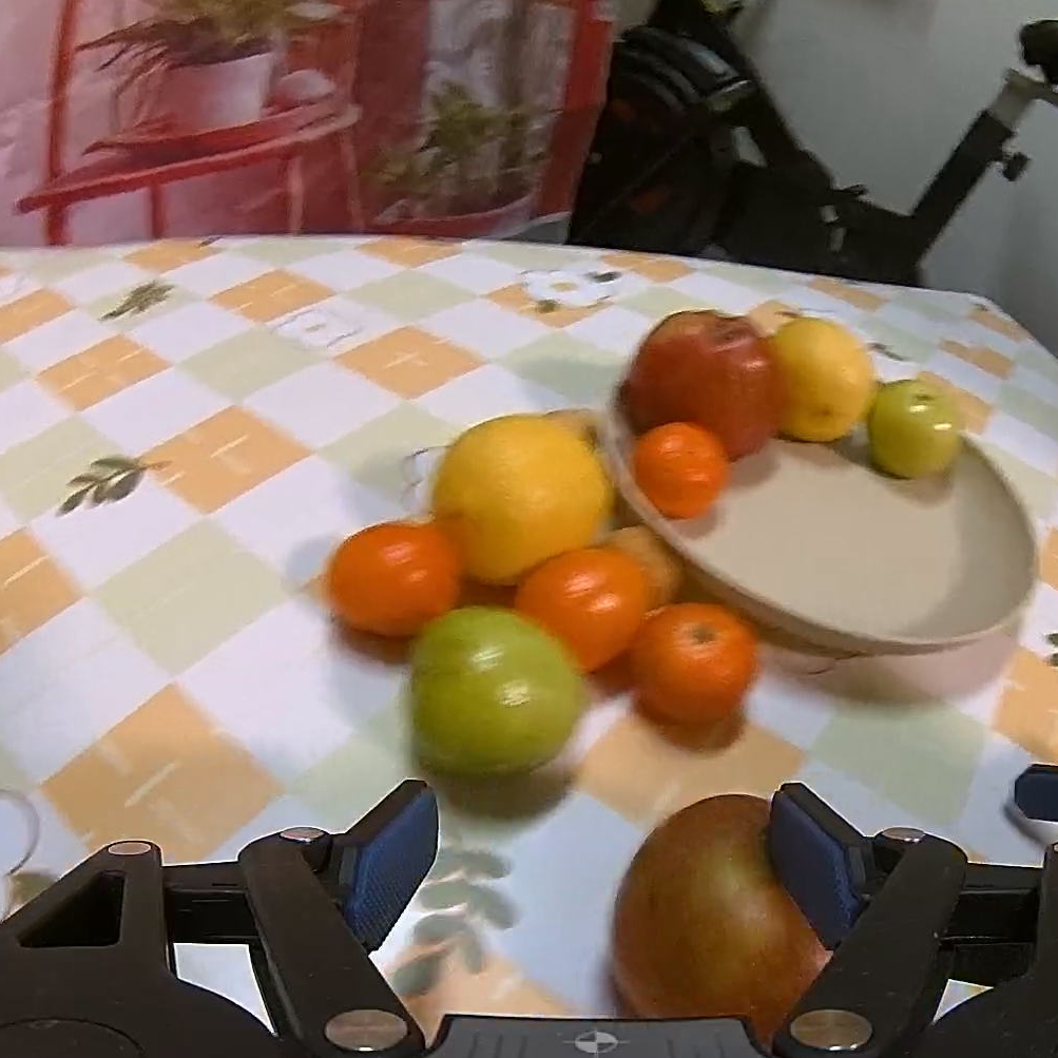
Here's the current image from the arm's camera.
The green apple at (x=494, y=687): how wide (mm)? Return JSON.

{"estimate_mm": 44}

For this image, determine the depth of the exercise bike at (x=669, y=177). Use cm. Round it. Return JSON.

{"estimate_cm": 125}

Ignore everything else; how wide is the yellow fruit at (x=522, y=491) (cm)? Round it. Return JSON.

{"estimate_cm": 6}

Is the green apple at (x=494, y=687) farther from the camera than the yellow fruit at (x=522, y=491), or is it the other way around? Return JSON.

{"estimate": "yellow fruit"}

